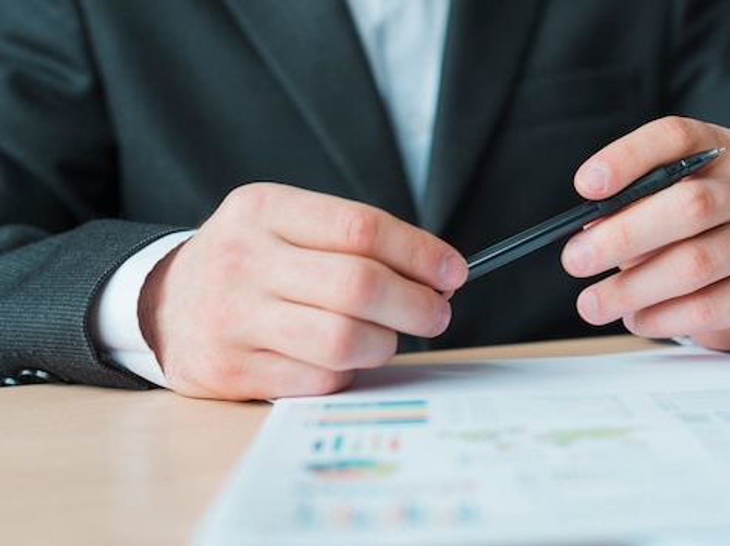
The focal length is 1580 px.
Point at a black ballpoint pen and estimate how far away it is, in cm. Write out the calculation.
Pixel: (584, 213)
Opposite edges: (469, 269), (723, 148)
Apparent size = sqrt((723 - 469)^2 + (269 - 148)^2) = 281 px
Physical size ≈ 11.5 cm
Distance = focal length * physical size / apparent size = 1580 * 11.5 / 281 = 64.7 cm
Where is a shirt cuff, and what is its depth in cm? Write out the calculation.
Pixel: (124, 312)
Opposite edges: (121, 366), (144, 247)
Apparent size = sqrt((144 - 121)^2 + (366 - 247)^2) = 121 px
Physical size ≈ 5.1 cm
Distance = focal length * physical size / apparent size = 1580 * 5.1 / 121 = 66.6 cm
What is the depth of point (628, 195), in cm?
65.7
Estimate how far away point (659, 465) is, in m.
0.52
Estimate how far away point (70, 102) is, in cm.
89.0
